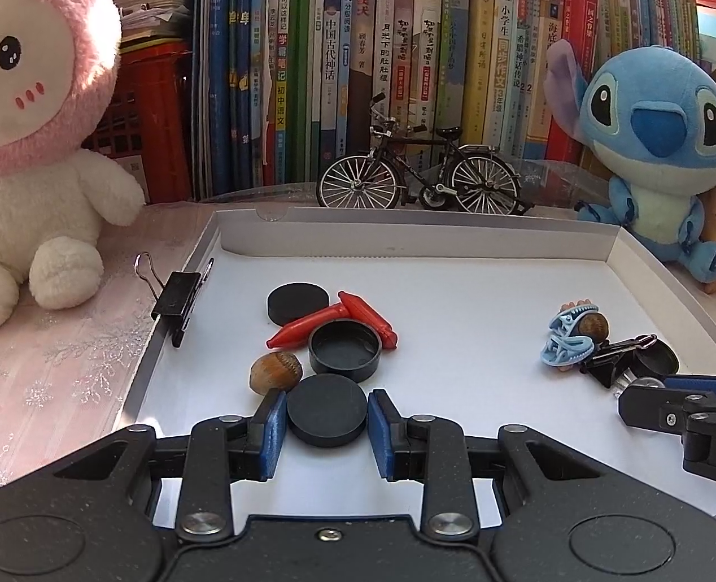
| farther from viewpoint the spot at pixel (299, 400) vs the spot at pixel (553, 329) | spot at pixel (553, 329) |
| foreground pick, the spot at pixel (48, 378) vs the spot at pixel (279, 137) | spot at pixel (48, 378) |
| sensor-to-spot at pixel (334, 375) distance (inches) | 6.9 |
